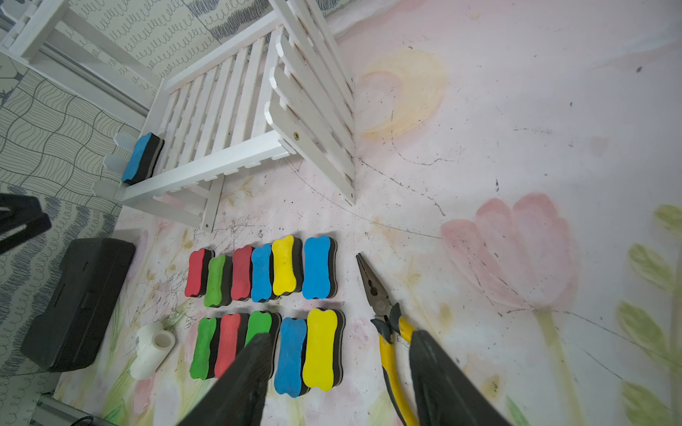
Input: Forward distance along the tool axis, fingertips to the pliers at (389, 320)?
Output: ~105 mm
Input: Tell me which way, left or right, the TCP should go for the blue eraser at (290, 383).
Output: Left
Input: Estimate the distance between the camera and the blue eraser at (290, 383).
Output: ~257 mm
Input: Quick one: lateral offset from the jaws to the pliers at (389, 320)?
Output: Right: 51 mm
